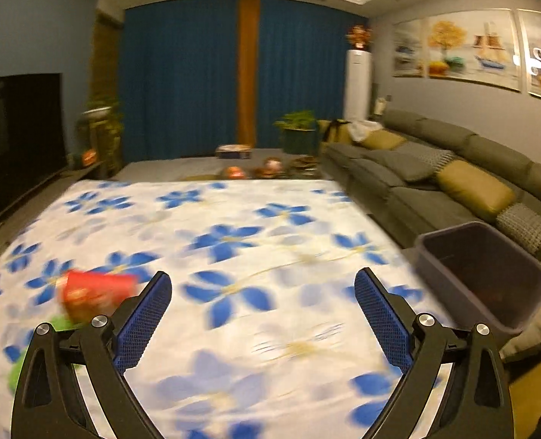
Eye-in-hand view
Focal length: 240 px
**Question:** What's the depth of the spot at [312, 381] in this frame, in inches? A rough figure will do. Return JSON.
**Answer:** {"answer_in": 7}

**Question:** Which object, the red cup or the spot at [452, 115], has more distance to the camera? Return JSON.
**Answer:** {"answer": "spot at [452, 115]"}

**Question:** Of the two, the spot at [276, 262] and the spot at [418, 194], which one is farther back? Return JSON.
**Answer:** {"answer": "spot at [418, 194]"}

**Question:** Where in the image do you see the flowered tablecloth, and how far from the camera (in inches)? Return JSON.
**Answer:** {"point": [251, 210], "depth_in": 18}

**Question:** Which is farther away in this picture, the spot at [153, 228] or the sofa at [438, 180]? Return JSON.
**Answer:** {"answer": "sofa at [438, 180]"}

